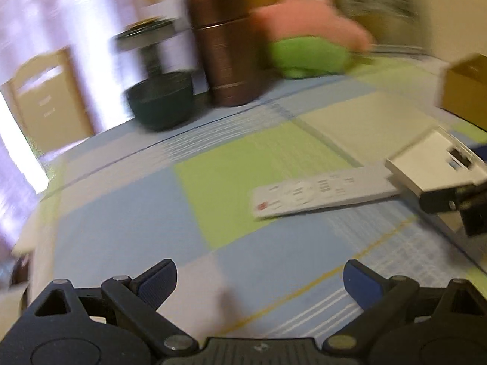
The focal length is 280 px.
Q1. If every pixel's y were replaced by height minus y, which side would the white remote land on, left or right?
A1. right

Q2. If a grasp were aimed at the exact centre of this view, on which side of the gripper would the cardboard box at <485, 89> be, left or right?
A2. right

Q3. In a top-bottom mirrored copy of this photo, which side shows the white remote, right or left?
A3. right

